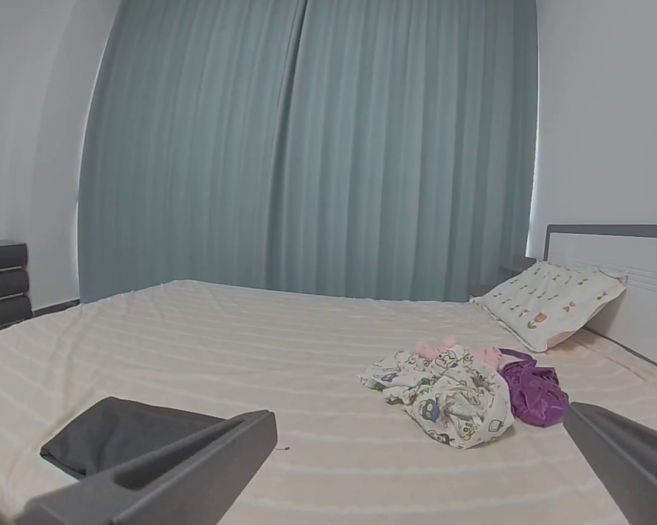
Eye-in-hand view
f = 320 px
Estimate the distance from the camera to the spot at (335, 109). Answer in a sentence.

The spot at (335, 109) sits about 1.86 m away.

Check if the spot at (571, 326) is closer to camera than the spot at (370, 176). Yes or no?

Yes

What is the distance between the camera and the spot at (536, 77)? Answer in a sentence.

I'd say 1.55 m.

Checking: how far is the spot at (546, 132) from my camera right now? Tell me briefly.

About 1.45 m from the camera.

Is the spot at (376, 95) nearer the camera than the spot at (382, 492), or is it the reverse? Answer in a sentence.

It looks like the spot at (382, 492) is nearer.

